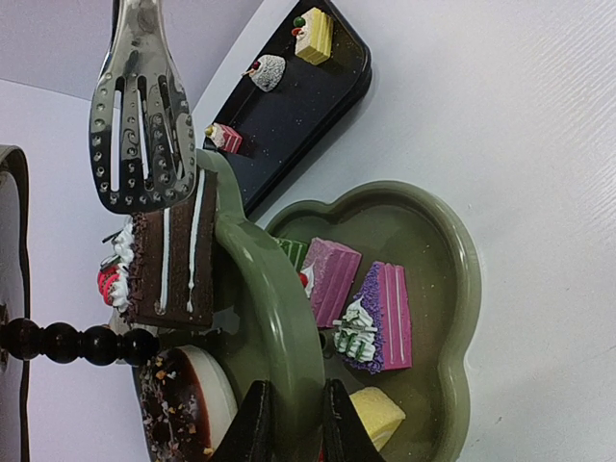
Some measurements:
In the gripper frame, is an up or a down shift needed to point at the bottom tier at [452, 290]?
down

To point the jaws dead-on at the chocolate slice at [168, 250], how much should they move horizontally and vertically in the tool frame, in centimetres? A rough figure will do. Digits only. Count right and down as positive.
[-5, -2]

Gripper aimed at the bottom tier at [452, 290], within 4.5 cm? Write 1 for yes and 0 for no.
0

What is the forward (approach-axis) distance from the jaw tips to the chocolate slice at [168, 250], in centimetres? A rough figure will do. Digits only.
5

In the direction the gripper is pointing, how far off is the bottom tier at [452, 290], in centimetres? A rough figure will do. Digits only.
9

